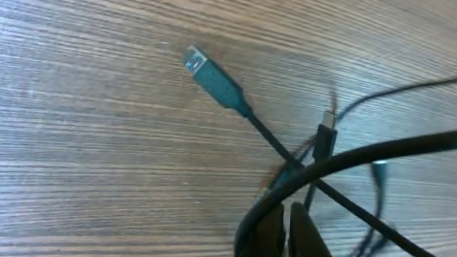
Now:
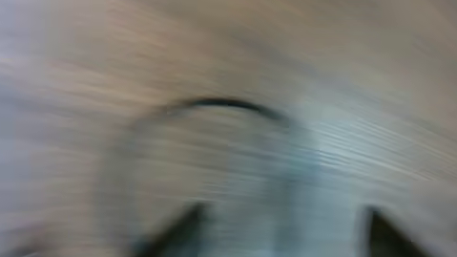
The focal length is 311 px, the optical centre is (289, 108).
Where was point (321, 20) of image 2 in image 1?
out of view
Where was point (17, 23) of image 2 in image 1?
out of view
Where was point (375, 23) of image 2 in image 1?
out of view
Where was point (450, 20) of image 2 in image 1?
out of view
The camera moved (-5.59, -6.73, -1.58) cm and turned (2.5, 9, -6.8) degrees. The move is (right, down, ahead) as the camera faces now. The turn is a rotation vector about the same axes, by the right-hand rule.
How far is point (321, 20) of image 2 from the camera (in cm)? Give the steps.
Match in image 1: out of view, so can't triangulate
Depth by eye: about 19.1 cm
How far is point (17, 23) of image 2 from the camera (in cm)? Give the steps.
Match in image 1: out of view, so can't triangulate
Depth by eye: about 11.4 cm
